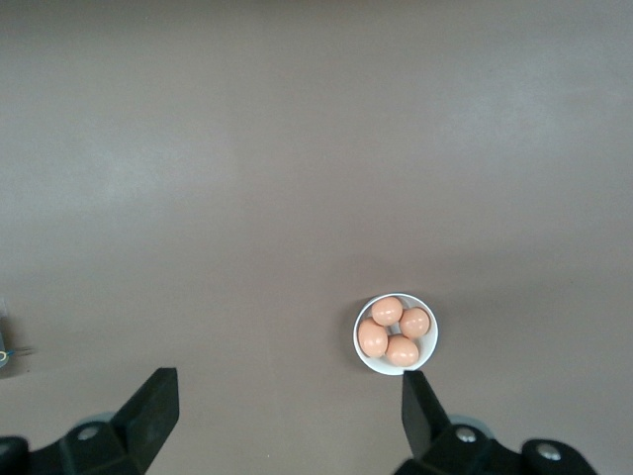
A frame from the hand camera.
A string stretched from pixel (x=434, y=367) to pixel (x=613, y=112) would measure 462 mm.
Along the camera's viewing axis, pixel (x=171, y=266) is 565 mm out.
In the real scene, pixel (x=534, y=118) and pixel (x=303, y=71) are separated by 343 mm, point to point.
